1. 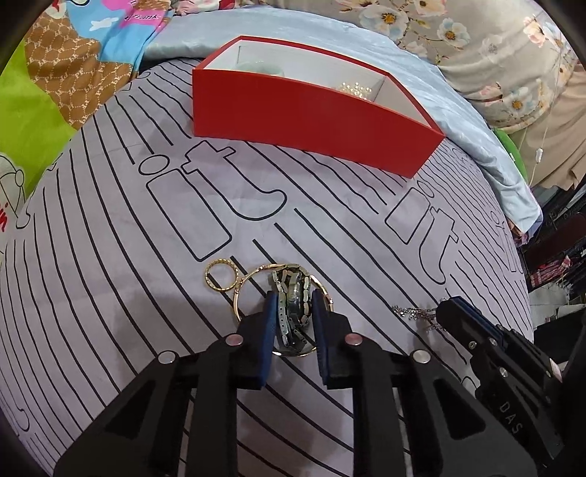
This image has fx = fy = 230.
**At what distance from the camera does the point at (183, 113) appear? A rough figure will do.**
19 cm

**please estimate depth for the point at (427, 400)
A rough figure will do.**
4 cm

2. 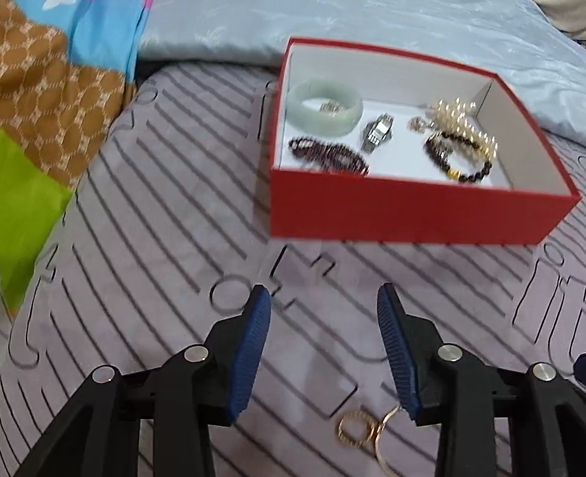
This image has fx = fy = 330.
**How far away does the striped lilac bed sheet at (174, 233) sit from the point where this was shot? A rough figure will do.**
21 cm

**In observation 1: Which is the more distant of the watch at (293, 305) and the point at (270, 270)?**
the point at (270, 270)

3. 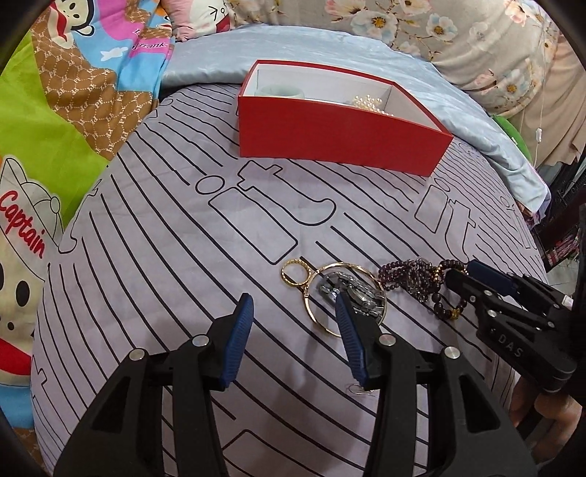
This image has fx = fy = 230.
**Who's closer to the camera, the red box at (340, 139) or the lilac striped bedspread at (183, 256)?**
the lilac striped bedspread

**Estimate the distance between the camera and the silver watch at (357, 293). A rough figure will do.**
14 cm

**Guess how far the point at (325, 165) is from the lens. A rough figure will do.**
22 cm

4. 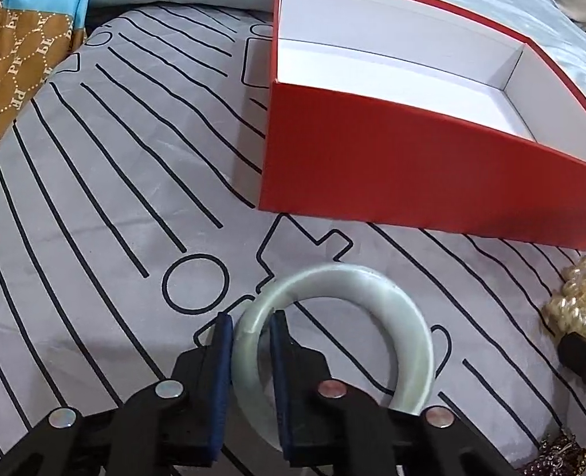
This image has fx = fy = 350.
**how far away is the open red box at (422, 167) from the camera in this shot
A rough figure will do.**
14 cm

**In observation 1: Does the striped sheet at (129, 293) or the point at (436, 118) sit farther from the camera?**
the point at (436, 118)

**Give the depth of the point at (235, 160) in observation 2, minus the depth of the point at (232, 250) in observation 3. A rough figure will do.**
10 cm

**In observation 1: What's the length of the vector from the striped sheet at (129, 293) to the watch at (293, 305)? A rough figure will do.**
10 cm

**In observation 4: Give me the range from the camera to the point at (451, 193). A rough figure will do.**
15 cm

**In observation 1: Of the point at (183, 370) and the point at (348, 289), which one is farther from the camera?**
the point at (348, 289)

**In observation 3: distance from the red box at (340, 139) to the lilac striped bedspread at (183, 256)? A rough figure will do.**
17 cm

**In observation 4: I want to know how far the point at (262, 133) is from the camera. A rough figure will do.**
18 cm

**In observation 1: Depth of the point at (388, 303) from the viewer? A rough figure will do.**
14 cm

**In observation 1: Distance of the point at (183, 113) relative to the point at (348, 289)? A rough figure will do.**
22 cm

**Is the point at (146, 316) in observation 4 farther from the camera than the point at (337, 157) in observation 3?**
nope

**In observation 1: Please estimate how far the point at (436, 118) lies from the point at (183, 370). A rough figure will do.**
47 cm

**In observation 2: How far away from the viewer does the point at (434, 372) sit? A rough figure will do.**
7 cm

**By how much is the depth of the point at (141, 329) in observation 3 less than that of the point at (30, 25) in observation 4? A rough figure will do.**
10 cm

